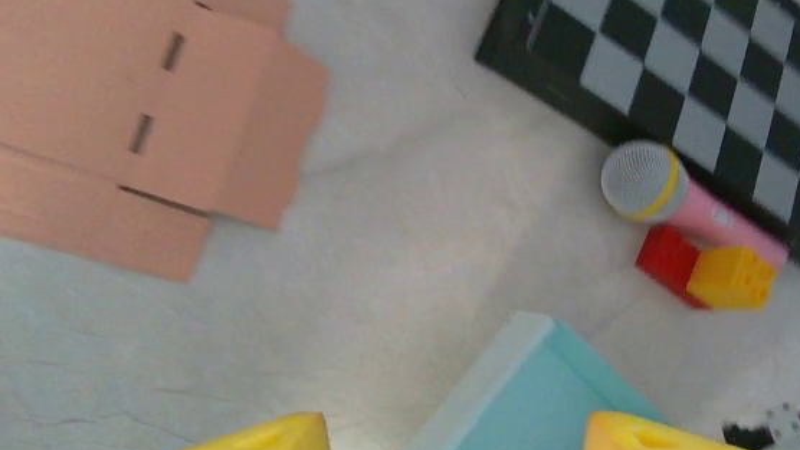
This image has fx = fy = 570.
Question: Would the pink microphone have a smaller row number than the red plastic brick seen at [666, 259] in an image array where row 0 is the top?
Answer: yes

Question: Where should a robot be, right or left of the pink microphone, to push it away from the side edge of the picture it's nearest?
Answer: right

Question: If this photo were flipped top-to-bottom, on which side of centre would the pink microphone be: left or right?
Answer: right

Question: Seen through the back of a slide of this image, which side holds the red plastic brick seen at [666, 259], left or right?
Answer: left

